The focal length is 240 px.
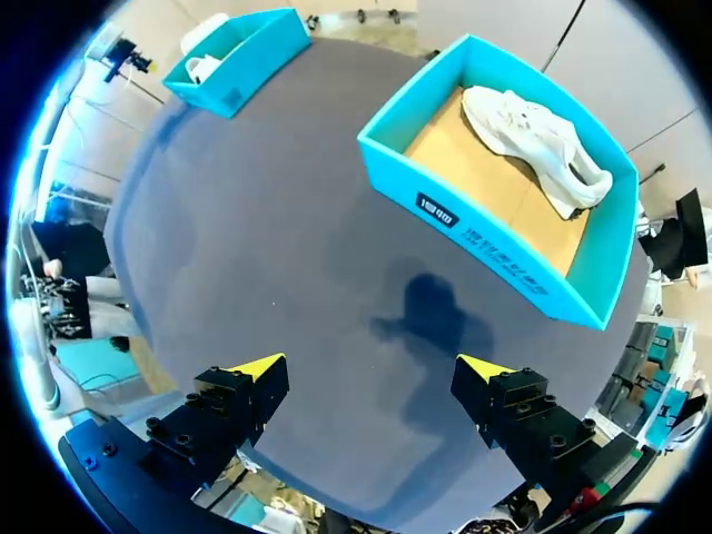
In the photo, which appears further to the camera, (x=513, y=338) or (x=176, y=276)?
(x=176, y=276)

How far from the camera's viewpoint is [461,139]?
329 mm

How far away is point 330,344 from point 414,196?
249 mm

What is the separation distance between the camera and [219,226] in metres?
0.38

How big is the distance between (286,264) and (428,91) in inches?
13.59

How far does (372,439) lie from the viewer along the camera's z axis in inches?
13.52

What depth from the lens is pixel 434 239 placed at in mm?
339

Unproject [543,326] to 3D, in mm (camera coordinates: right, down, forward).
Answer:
(293, 90, 315)

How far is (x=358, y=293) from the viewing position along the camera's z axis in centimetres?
35.0

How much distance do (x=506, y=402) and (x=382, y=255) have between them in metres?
0.29

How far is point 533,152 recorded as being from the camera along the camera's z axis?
25.6 centimetres

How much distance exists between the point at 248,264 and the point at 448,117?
0.44 m

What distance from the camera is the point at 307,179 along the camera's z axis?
363 millimetres

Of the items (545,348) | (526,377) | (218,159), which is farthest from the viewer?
(218,159)

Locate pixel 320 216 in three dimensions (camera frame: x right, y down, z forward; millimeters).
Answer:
(-81, -91, 358)

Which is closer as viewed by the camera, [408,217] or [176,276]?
[408,217]

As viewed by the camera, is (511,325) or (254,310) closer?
(511,325)

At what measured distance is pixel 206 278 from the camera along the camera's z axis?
0.38m

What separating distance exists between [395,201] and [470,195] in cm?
11.9

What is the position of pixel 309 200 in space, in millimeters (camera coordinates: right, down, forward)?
(-101, -119, 361)

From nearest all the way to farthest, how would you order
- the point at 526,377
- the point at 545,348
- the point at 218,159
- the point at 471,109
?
the point at 526,377 → the point at 471,109 → the point at 545,348 → the point at 218,159

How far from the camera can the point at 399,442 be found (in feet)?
1.11

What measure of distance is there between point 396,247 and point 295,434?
0.40 metres
